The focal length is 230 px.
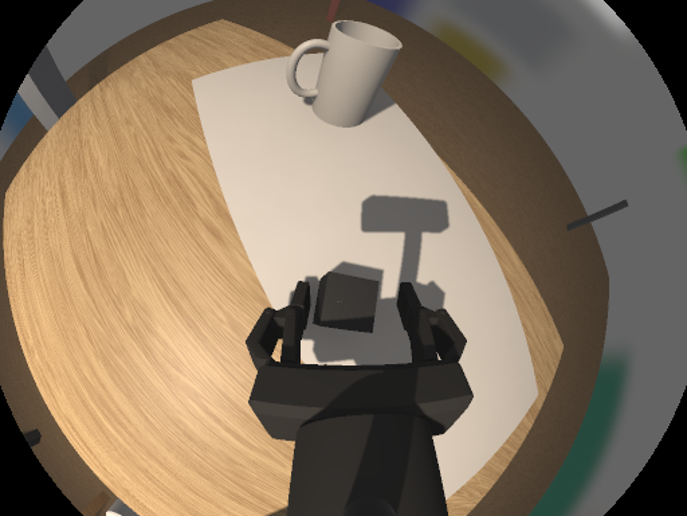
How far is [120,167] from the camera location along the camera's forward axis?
0.157m

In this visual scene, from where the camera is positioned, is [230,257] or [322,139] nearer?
[230,257]

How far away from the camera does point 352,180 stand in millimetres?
222

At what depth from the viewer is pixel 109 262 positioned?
138 mm

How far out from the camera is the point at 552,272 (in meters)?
1.540

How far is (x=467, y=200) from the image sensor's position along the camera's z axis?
0.264 metres

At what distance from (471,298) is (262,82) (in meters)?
0.379

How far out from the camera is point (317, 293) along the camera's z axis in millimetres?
187

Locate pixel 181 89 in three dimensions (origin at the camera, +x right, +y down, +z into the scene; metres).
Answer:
(-0.225, -0.234, 0.198)

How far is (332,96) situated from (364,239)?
0.155 meters

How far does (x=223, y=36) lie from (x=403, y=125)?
39.4cm

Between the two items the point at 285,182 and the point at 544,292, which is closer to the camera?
the point at 285,182

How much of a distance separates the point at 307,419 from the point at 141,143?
31.6cm

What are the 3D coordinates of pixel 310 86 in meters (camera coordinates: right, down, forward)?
(-0.044, -0.231, 0.245)

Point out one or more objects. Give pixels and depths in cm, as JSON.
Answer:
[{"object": "cube", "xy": [346, 303], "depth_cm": 15.3}, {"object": "mug", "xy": [346, 71], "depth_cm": 16.3}]

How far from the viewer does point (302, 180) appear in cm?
20.8

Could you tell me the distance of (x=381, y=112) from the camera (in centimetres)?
26.3

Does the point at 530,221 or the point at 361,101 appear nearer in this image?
the point at 361,101
